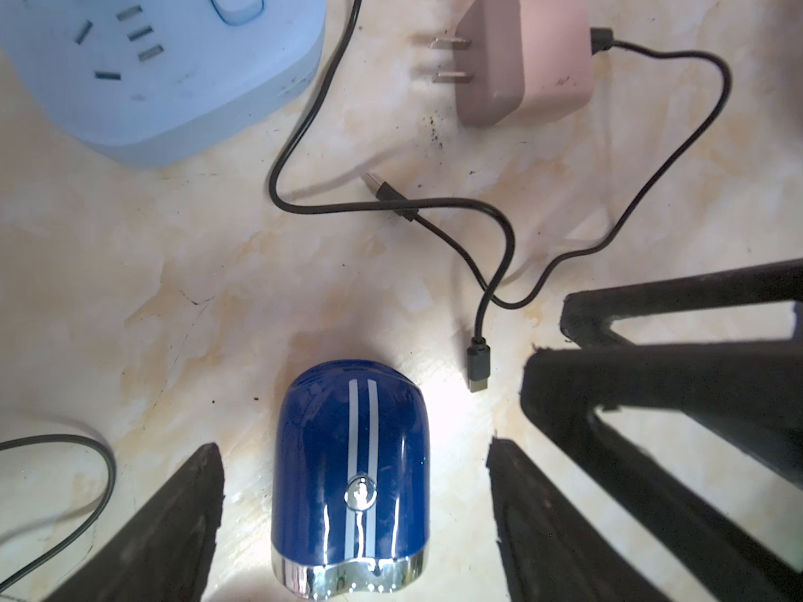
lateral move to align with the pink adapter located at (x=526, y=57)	2.6 inches to the right
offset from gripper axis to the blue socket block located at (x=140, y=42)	2.6 inches to the left, then 3.7 inches up
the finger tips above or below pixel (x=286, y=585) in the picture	Above
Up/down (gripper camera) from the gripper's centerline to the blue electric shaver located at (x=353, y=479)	Down
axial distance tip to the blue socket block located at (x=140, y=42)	2.7 inches
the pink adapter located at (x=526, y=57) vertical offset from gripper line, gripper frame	3.6 inches up
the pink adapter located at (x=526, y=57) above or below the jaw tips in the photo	Above
